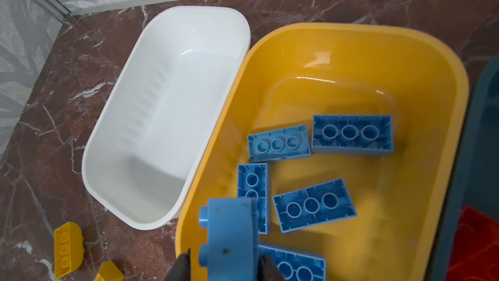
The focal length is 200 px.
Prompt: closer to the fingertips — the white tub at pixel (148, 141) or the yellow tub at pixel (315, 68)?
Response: the yellow tub

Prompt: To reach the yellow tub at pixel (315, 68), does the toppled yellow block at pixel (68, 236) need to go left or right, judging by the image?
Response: right

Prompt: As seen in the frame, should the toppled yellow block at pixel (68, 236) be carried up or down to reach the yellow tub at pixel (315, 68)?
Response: up

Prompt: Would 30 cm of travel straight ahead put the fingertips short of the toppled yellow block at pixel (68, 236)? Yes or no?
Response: no

